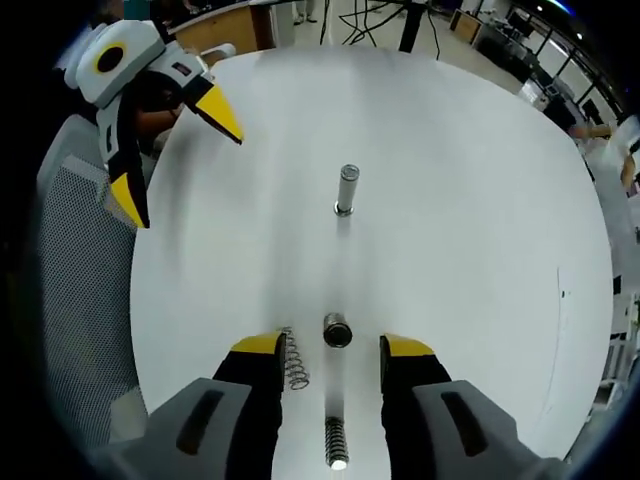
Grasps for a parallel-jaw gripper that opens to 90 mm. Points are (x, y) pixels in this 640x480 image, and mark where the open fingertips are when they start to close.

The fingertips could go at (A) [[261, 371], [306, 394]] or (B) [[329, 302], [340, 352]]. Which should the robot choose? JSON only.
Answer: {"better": "B", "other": "misses"}

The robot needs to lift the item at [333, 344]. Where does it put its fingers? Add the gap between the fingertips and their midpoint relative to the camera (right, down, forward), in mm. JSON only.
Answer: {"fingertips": [[308, 335], [361, 318]], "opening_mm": 37, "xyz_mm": [4, 55, 132]}

